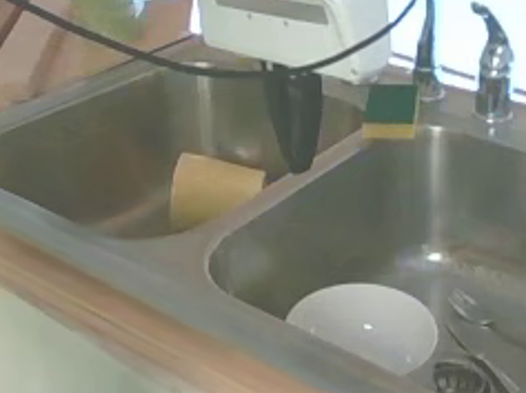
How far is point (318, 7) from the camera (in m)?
0.633
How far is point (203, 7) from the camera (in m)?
0.738
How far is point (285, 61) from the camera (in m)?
0.691
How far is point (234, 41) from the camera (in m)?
0.719
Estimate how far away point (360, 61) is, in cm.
61.8
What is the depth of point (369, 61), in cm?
62.3
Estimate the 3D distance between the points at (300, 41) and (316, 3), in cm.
3.6
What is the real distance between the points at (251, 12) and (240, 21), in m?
0.019
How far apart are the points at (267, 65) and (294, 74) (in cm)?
3.4
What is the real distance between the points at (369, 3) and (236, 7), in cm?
13.9
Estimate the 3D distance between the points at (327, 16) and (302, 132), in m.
0.118
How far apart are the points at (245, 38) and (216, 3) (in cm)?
4.4
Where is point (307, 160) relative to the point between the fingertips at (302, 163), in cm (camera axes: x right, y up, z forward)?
0.5, 0.2, -0.9
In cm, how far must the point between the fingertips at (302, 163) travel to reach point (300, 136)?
3.4
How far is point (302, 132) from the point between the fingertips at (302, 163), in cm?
3.7
